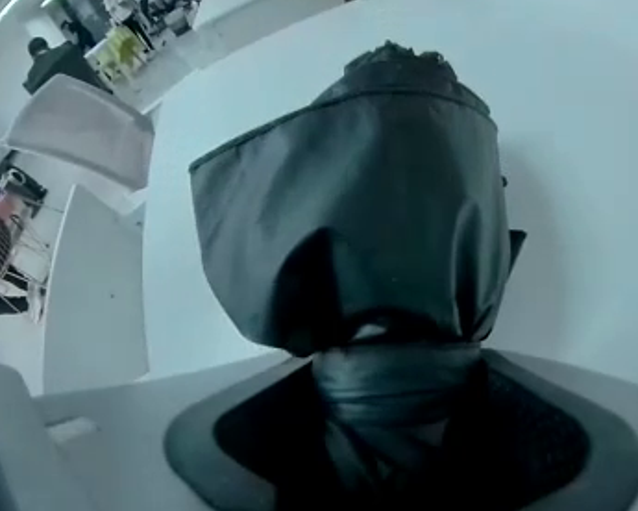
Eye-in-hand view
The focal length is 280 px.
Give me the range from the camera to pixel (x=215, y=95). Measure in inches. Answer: 14.1
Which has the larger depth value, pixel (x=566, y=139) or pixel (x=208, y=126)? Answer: pixel (x=208, y=126)
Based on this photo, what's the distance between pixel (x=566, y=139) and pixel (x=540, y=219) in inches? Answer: 3.4
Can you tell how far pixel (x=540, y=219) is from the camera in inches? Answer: 6.0
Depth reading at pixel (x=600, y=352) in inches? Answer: 4.5
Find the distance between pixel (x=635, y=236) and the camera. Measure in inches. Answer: 4.6
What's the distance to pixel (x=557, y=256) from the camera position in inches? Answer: 5.6
